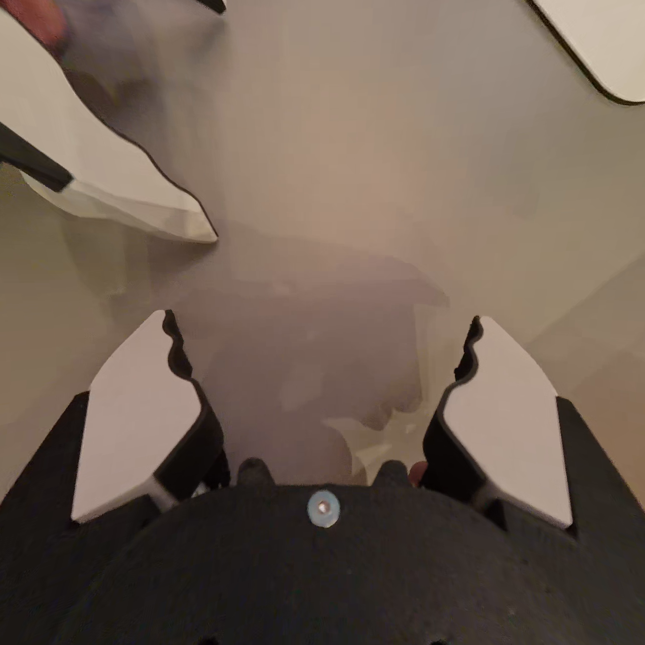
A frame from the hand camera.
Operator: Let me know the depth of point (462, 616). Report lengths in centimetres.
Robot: It's 3.8 centimetres away.
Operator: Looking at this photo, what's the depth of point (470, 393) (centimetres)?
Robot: Depth: 7.8 centimetres.
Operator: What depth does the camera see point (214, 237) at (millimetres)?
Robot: About 131 millimetres from the camera.
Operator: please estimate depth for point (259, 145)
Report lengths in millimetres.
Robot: It's 143 millimetres away.
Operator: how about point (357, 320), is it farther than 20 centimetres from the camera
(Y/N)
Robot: N
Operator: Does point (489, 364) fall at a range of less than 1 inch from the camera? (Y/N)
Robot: N
